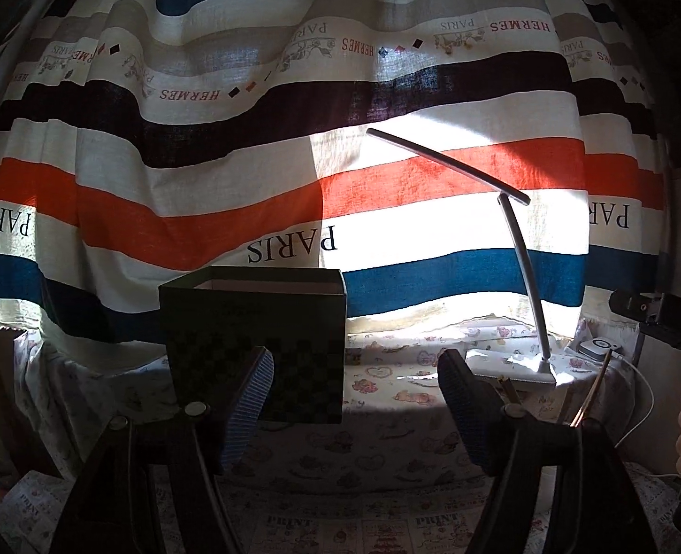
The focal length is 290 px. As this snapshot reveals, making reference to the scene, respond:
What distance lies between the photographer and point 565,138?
0.764 feet

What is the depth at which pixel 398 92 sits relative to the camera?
340 mm

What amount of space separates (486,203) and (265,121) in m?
0.29

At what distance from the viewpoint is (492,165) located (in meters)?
0.32

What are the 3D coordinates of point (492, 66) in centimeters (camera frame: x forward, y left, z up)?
(26.6, -19.7, 27.9)

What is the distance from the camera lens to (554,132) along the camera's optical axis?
0.24m

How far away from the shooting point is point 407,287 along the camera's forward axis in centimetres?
38.2

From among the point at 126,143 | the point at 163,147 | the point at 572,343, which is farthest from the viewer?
the point at 572,343

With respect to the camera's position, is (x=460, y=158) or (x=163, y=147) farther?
(x=460, y=158)

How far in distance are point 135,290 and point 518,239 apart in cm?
45.9

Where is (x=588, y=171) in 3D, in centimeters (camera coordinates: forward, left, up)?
(29.0, -37.0, 15.9)

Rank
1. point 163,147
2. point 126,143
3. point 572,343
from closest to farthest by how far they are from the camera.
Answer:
point 126,143, point 163,147, point 572,343

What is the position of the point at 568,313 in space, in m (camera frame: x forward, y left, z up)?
(0.270, -0.277, -0.045)

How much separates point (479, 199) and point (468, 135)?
8.8 cm

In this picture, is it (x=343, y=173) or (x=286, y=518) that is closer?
(x=286, y=518)

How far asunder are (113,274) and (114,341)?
100 millimetres

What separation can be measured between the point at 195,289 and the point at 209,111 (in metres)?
0.23

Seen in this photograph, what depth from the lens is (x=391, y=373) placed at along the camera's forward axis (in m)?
0.36

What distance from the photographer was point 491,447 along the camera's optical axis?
0.200 feet

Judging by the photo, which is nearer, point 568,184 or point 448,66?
point 568,184

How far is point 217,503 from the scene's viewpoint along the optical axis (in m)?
0.04

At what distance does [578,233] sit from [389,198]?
0.837ft

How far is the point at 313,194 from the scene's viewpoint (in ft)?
1.21
